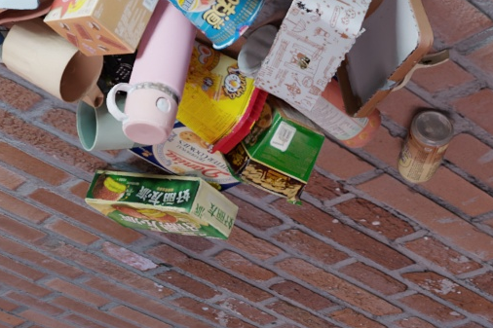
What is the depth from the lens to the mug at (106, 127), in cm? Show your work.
Opposite edges: (75, 114), (126, 103)
Real size parallel to the image plane ≈ 7.4 cm
Apparent size = √((126 - 75)² + (114 - 103)²) = 52 px
Focal length ≈ 890 px
Depth = focal length × real size / apparent size = 890 × 7.4 / 52 = 126.7 cm
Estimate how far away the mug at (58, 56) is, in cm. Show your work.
Opposite edges: (6, 34), (94, 86)
Real size parallel to the image plane ≈ 13.4 cm
Apparent size = √((94 - 6)² + (86 - 34)²) = 102 px
Depth = focal length × real size / apparent size = 890 × 13.4 / 102 = 116.9 cm
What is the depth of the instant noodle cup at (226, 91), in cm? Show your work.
Opposite edges: (236, 59), (198, 136)
Real size parallel to the image plane ≈ 11.5 cm
Apparent size = √((236 - 198)² + (136 - 59)²) = 86 px
Depth = focal length × real size / apparent size = 890 × 11.5 / 86 = 119.0 cm
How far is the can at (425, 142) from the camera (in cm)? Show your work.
Opposite edges: (439, 110), (407, 181)
Real size parallel to the image plane ≈ 10.9 cm
Apparent size = √((439 - 407)² + (181 - 110)²) = 78 px
Depth = focal length × real size / apparent size = 890 × 10.9 / 78 = 124.4 cm
